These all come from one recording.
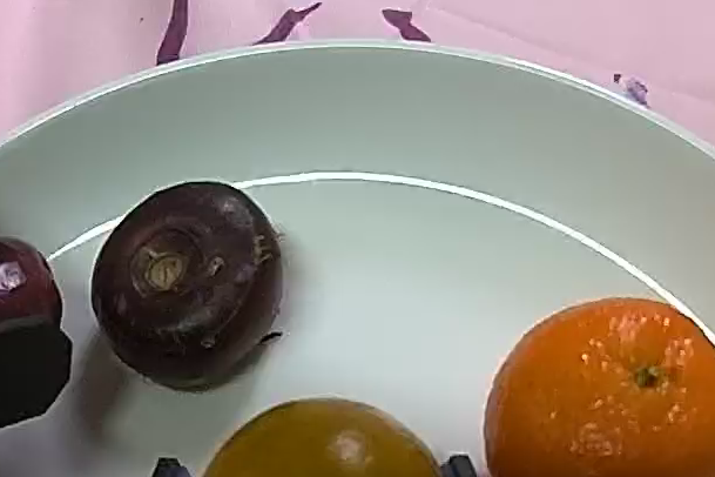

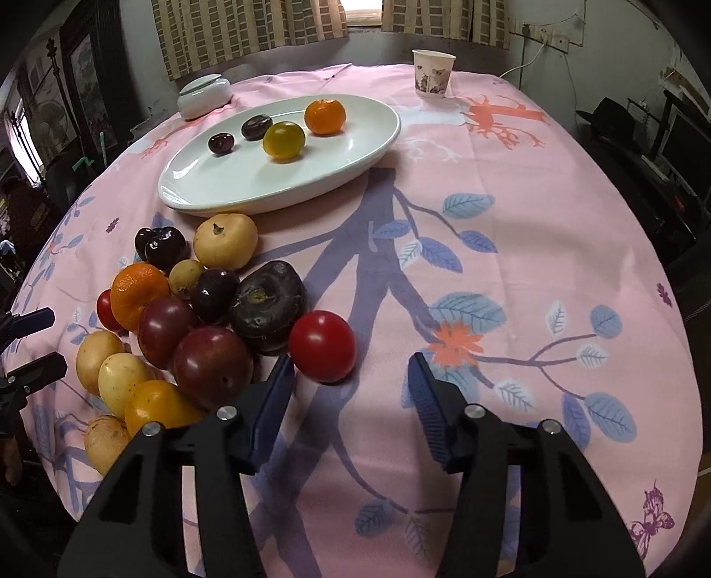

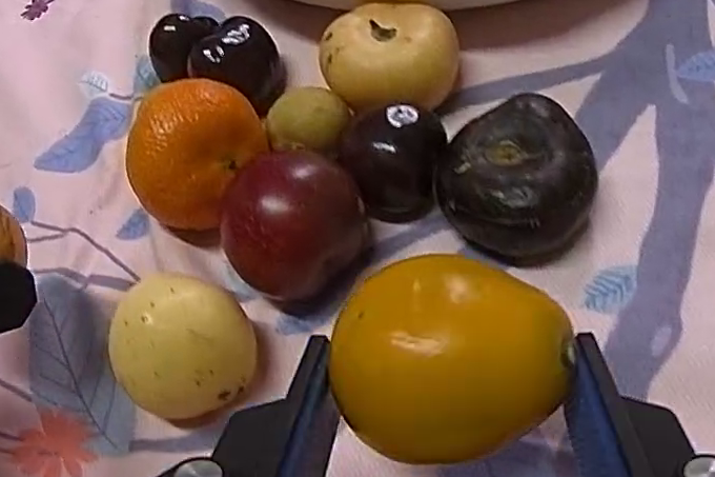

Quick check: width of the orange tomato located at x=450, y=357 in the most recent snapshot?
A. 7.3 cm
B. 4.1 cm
B. 4.1 cm

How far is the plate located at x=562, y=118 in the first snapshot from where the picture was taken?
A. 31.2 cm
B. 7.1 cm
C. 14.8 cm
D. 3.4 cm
C. 14.8 cm

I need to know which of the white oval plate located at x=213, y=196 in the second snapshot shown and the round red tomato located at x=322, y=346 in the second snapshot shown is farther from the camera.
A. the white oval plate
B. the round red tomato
A. the white oval plate

